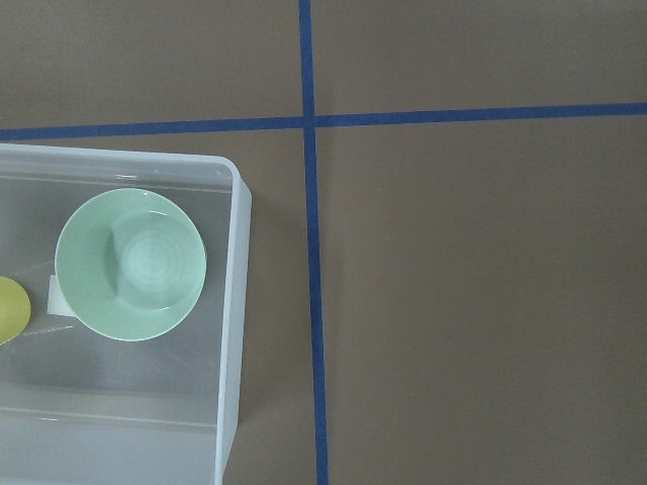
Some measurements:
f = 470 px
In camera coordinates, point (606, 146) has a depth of 15.7 inches.
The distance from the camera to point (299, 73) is 15.8 inches.
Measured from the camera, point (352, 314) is 16.0 inches away.
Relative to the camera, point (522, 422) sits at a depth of 16.0 inches.
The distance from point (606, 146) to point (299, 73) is 10.5 inches.
